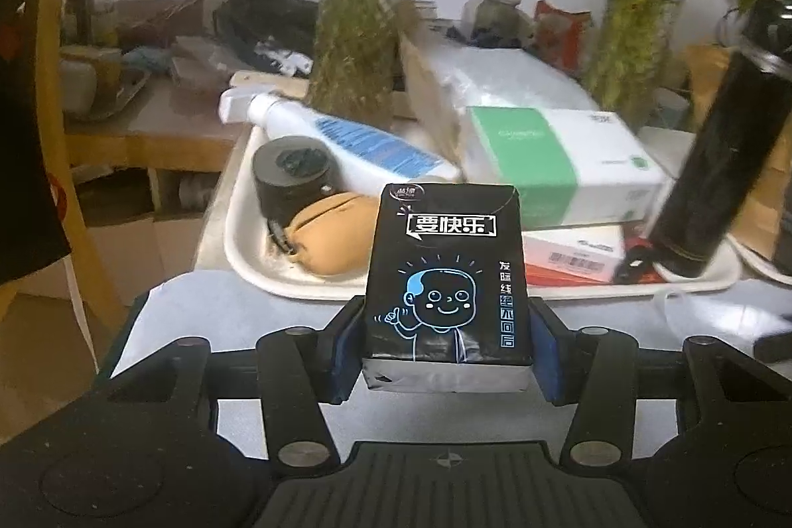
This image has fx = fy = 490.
the black tissue pack real width: 4.6 cm.
the cream tray depth estimate: 30.2 cm.
farther target (the black tissue pack, the tan pouch): The tan pouch.
depth to the black flask: 32.9 cm.
the cream tray at pixel x=240, y=236 to the black tissue pack at pixel x=445, y=276 straight line: 21.0 cm.
depth to the lotion bottle: 37.2 cm.
